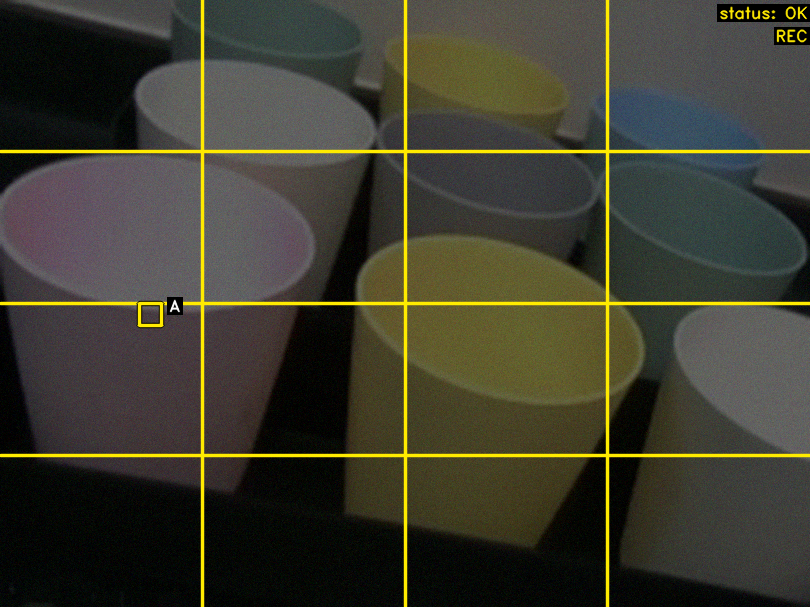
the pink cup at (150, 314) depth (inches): 10
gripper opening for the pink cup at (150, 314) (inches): 3
